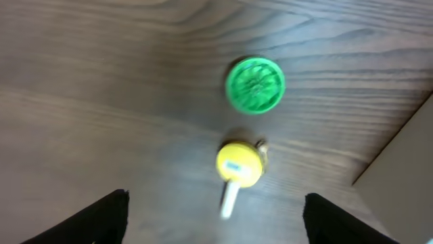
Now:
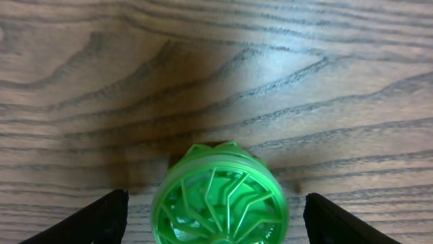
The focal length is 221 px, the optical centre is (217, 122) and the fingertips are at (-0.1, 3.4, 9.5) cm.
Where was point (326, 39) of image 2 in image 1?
[313, 9]
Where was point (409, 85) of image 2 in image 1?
[351, 34]
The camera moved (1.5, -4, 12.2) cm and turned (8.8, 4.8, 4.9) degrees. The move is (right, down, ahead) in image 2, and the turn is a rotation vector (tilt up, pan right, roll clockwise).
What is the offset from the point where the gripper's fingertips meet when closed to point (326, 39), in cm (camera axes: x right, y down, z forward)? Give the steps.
Same point in image 1: (313, 9)
Lens distortion: small
With the camera's turn undone = (313, 9) rotated by (-8.8, -4.8, -4.9) degrees = (279, 45)
Disparity in x = 279 - 326 = -47 px
Pixels from centre = 279 - 217 = 62 px
Depth = (focal length * move right - pixels from centre * move ahead) / disparity = (221 * 1.5 - 62 * 12.2) / (-47) = (331.5 - 756.4) / (-47) = -424.9 / (-47) = 9.0 cm
Right of the camera = (x - centre x) * depth / focal length = (326 - 217) * 9.0 / 221 = 4.4 cm
Down from the camera = (y - centre y) * depth / focal length = (39 - 122) * 9.0 / 221 = -3.4 cm
From the fingertips = (right, down, depth) - fingertips = (4.4, -3.4, 9.0) - (-0.1, 3.4, 9.5) = (4.5, -6.8, -0.5) cm
Between the fingers? no
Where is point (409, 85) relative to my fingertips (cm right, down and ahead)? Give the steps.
Same point in image 1: (351, 34)
Lens distortion: small
With the camera's turn undone = (351, 34) rotated by (-8.8, -4.8, -4.9) degrees = (315, 65)
Disparity in x = 315 - 409 = -94 px
Pixels from centre = 315 - 217 = 98 px
Depth = (focal length * move right - pixels from centre * move ahead) / disparity = (221 * 1.5 - 98 * 12.2) / (-94) = (331.5 - 1195.6) / (-94) = -864.1 / (-94) = 9.2 cm
Right of the camera ≈ 8.2 cm
Down from the camera ≈ -1.6 cm
From the fingertips = (right, down, depth) - fingertips = (8.2, -1.6, 9.2) - (-0.1, 3.4, 9.5) = (8.3, -5.0, -0.3) cm
Between the fingers? no
